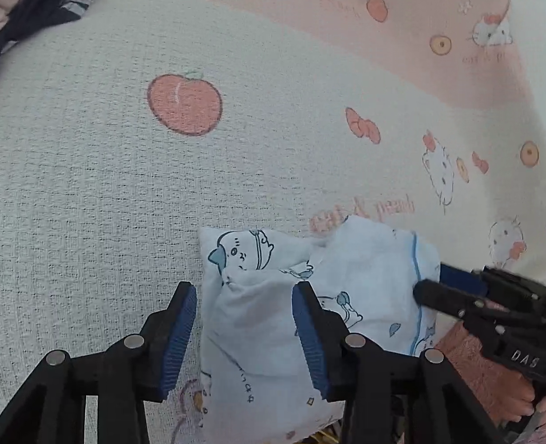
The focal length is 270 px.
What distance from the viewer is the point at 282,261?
17.9cm

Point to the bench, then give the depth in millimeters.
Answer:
(70,190), 132 millimeters

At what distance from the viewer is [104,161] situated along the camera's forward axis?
5.78 inches

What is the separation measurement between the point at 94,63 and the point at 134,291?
174 millimetres

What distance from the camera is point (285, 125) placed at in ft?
0.768

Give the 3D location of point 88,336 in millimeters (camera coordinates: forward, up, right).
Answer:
(120, -66, -104)

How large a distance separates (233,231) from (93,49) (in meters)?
0.187

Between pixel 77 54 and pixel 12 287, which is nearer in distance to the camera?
pixel 12 287

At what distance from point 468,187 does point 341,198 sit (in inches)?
17.58

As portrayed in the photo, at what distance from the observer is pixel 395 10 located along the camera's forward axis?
0.400 metres

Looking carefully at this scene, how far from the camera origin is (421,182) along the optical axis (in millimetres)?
355

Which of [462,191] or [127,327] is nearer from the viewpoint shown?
[127,327]

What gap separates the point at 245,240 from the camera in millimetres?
171

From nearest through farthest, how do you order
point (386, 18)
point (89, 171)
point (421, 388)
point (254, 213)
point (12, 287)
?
point (421, 388) < point (12, 287) < point (89, 171) < point (254, 213) < point (386, 18)

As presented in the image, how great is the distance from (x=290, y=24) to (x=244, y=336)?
1.142 ft

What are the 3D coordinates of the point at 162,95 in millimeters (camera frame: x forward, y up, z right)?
(178, 96, -80)

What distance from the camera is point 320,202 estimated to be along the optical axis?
23.3 centimetres

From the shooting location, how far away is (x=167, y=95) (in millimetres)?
180
